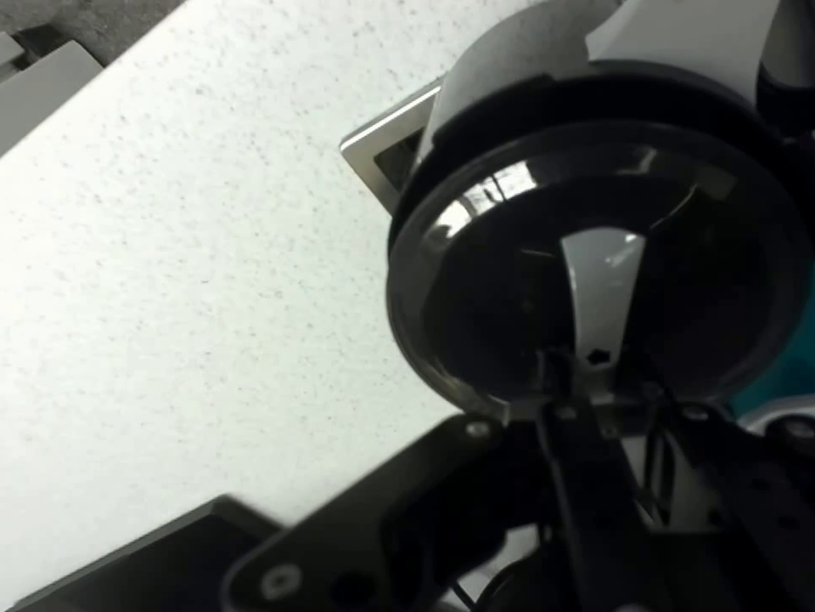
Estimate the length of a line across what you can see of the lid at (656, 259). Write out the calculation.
Real size ≈ 10.3 cm
Edges: (388, 287), (806, 244)
Size in pixels = √((806 - 388)² + (287 - 244)²) = 420 px
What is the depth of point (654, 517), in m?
0.130
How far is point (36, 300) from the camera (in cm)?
32.3
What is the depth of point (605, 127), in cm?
12.9
